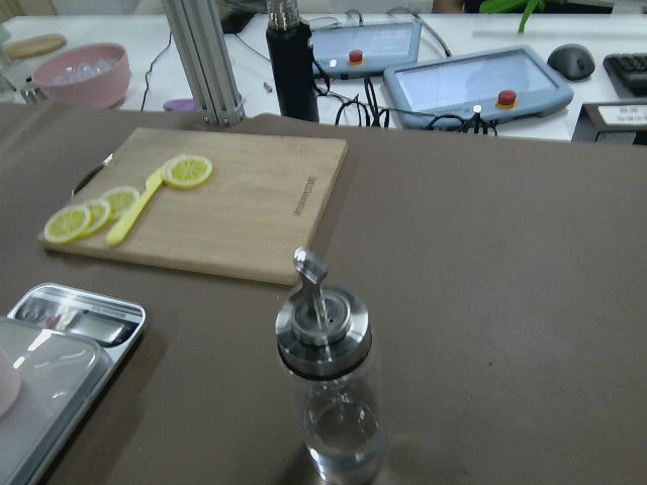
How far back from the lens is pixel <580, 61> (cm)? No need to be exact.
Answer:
Approximately 89 centimeters.
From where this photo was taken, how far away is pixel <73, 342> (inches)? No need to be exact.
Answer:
Approximately 16 inches.
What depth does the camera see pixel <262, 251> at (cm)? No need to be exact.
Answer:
Approximately 50 centimeters.
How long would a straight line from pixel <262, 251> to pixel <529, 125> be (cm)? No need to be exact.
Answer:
Approximately 55 centimeters.
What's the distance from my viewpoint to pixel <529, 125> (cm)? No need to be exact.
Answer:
Approximately 80 centimeters.
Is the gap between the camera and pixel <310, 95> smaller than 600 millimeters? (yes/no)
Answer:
No.
